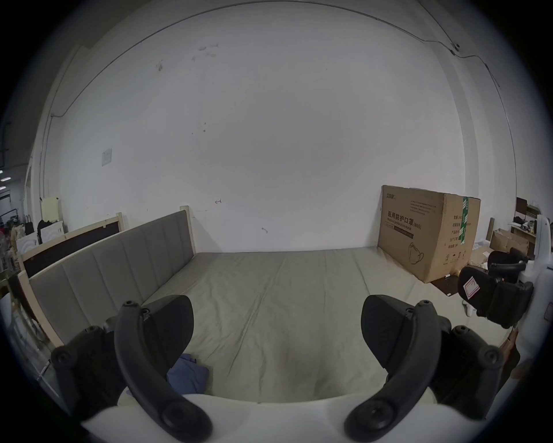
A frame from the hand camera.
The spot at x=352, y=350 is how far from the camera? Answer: ~38.0 cm.
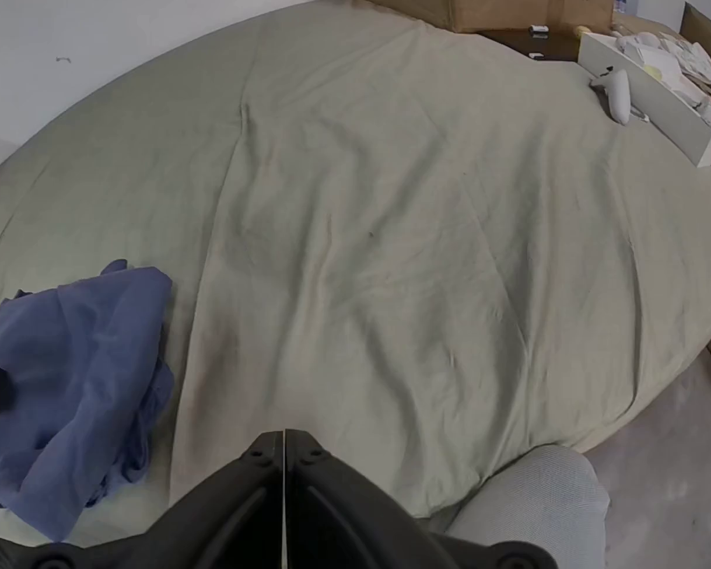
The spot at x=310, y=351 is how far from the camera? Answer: ~20.3 cm.
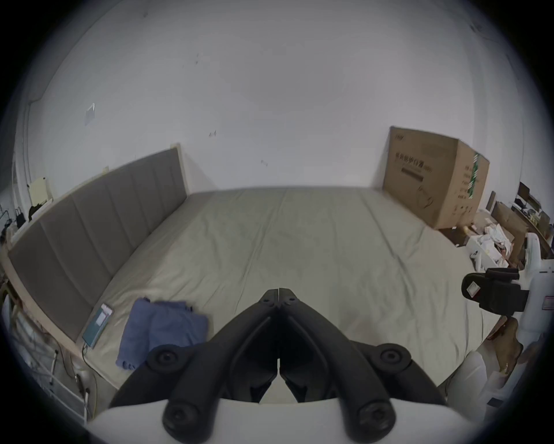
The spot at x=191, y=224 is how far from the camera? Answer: ~71.2 cm.
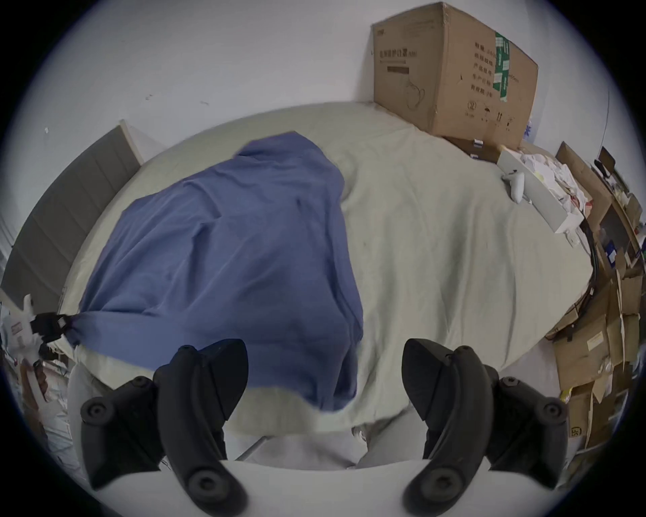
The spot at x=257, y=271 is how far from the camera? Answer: ~22.1 cm.
